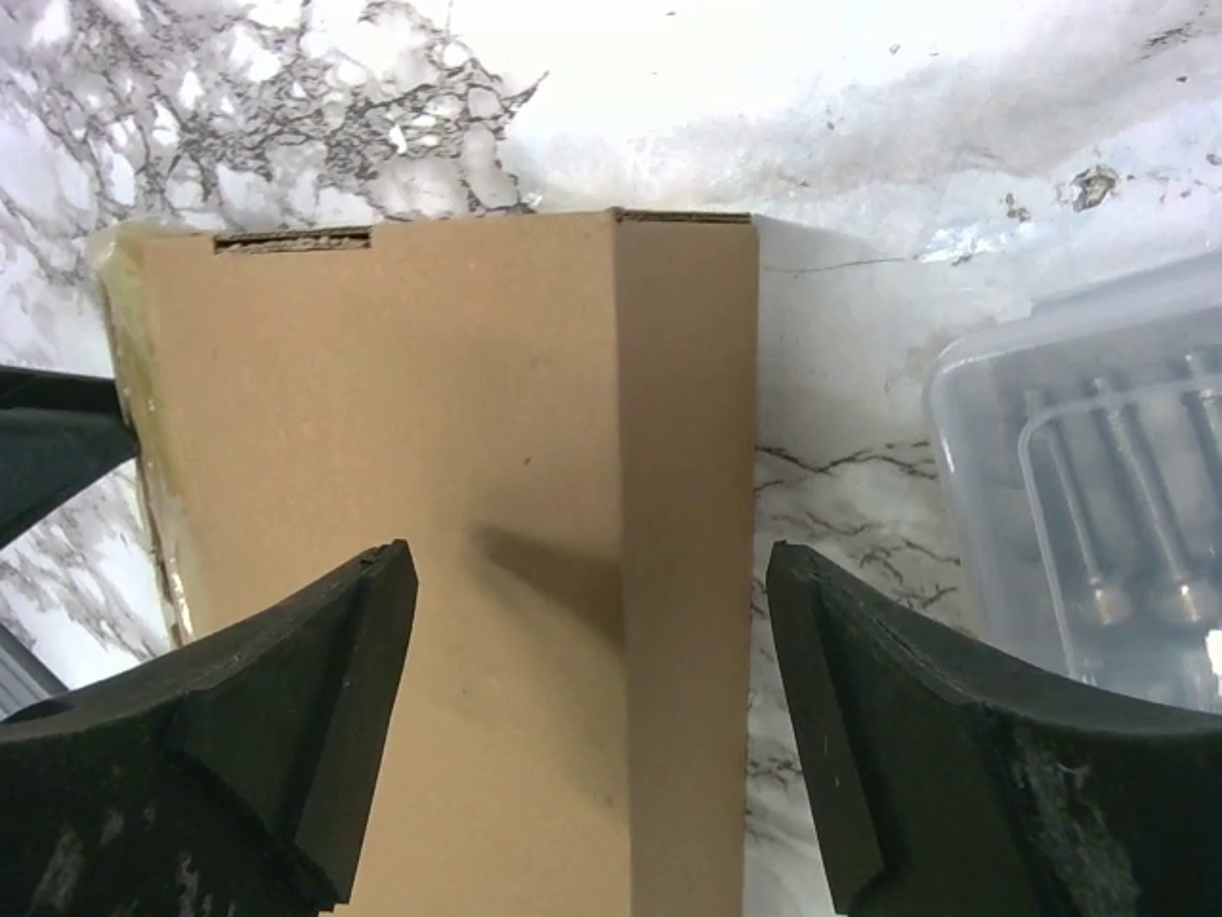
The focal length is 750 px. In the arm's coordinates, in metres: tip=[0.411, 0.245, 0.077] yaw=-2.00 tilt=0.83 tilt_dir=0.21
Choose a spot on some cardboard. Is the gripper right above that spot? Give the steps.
Cardboard: pixel (516, 396)
Spot straight below the gripper: (587, 562)
Gap right in the image: about -0.013 m
Gap up in the image: about 0.033 m
Image right, in the arm's axes = (cos(yaw), sin(yaw)) = (cos(-2.00), sin(-2.00)) = (-0.416, -0.909)
Image up, in the arm's axes = (-sin(yaw), cos(yaw)) = (0.909, -0.416)
Move = gap right * image right + gap up * image up = -0.013 * (-0.416, -0.909) + 0.033 * (0.909, -0.416) = (0.035, -0.002) m
Target = tip + move = (0.411, 0.245) + (0.035, -0.002) = (0.446, 0.243) m
Length of the move = sqrt(0.035^2 + (-0.002)^2) = 0.035 m
Lined up (within 0.02 m)? 0.035 >= 0.02, so no
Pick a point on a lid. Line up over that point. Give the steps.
Lid: pixel (1075, 415)
Spot straight below the gripper: (587, 562)
Gap right in the image: about 0.078 m
Gap up in the image: about 0.027 m
Image right, in the arm's axes = (cos(yaw), sin(yaw)) = (cos(-2.00), sin(-2.00)) = (-0.416, -0.909)
Image up, in the arm's axes = (-sin(yaw), cos(yaw)) = (0.909, -0.416)
Move = gap right * image right + gap up * image up = 0.078 * (-0.416, -0.909) + 0.027 * (0.909, -0.416) = (-0.008, -0.082) m
Target = tip + move = (0.411, 0.245) + (-0.008, -0.082) = (0.403, 0.163) m
Length of the move = sqrt((-0.008)^2 + (-0.082)^2) = 0.082 m
Lined up before the move (within 0.02 m)? 0.082 >= 0.02, so no
